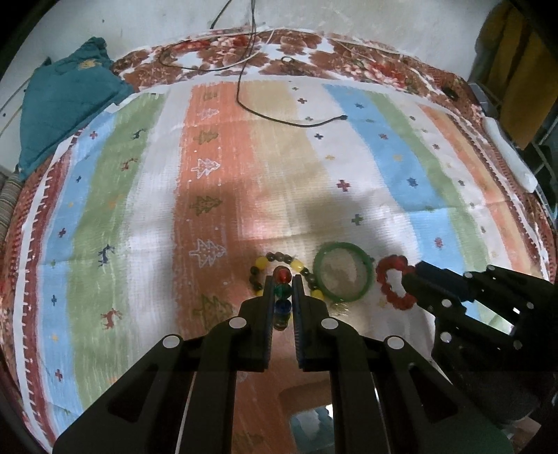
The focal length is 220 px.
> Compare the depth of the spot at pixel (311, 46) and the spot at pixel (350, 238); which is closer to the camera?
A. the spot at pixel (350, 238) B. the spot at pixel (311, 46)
A.
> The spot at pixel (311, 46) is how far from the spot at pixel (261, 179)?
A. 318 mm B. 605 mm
B.
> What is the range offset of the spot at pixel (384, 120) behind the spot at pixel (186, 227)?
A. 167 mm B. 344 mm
A.
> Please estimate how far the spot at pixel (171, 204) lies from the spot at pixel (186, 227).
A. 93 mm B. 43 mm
B.
